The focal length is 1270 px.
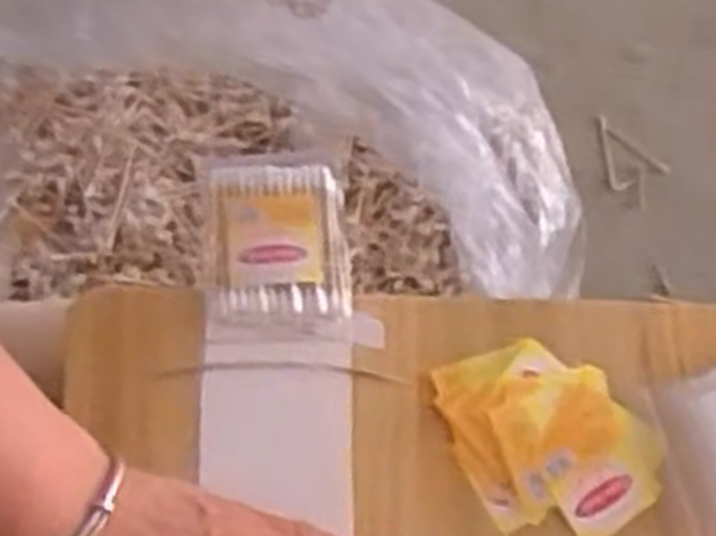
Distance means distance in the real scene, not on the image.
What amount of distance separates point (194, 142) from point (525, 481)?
519mm

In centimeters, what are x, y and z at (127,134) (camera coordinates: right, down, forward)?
(-17.2, -10.0, 93.9)

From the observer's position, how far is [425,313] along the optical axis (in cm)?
53.8

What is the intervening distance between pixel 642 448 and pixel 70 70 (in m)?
0.608

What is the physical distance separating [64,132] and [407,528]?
54.9 centimetres

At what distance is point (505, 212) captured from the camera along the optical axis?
903 millimetres

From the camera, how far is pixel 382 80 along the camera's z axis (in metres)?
0.897

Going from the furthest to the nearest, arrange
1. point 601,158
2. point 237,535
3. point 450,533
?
point 601,158, point 450,533, point 237,535

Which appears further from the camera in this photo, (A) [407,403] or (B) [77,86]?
(B) [77,86]

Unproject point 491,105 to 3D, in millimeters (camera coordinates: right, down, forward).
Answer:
(101, -124, 976)

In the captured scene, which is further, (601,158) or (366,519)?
(601,158)

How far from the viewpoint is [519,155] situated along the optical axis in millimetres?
974

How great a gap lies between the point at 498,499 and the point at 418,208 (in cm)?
44.3

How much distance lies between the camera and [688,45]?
114.9cm

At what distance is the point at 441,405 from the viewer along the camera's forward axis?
520 mm

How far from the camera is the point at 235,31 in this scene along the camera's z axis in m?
0.933

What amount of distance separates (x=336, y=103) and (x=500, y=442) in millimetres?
454

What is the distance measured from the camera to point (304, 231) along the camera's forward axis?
53.6 centimetres

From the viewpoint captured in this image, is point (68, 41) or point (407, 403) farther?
point (68, 41)

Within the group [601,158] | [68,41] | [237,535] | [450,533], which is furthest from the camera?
[601,158]

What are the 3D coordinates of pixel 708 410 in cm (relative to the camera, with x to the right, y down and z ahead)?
(13.6, 5.6, 50.7)

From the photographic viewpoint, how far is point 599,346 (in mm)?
542

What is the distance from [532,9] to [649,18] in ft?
0.347
